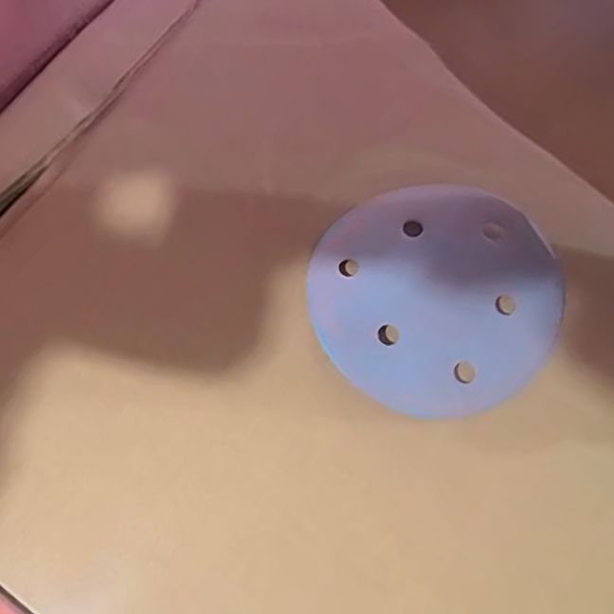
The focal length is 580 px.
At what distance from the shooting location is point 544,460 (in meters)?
0.26

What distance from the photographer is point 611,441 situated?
0.26 m

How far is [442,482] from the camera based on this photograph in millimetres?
251

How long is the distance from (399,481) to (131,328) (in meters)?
0.14

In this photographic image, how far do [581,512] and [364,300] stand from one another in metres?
0.13

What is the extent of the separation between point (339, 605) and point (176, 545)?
74 mm

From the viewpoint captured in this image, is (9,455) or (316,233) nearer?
(9,455)

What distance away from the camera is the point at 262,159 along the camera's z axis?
1.013 ft

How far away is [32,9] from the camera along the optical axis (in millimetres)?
345

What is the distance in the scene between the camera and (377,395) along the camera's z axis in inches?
10.25

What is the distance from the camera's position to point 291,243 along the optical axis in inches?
11.43

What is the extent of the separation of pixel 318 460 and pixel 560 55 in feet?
0.62

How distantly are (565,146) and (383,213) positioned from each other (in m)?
0.09

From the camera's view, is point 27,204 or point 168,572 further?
point 27,204

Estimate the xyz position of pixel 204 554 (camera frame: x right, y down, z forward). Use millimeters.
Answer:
(-44, 107, 249)

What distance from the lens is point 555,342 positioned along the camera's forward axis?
0.27 metres

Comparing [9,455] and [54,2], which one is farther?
[54,2]

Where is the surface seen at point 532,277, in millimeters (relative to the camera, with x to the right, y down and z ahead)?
(108, -14, 277)

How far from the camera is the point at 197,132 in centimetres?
31.2

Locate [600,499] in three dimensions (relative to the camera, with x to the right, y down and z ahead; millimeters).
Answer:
(127, 84, 251)

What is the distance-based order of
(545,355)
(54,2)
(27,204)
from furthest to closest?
(54,2)
(27,204)
(545,355)

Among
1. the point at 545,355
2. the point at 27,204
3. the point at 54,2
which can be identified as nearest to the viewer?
the point at 545,355

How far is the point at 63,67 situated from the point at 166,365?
0.616 ft
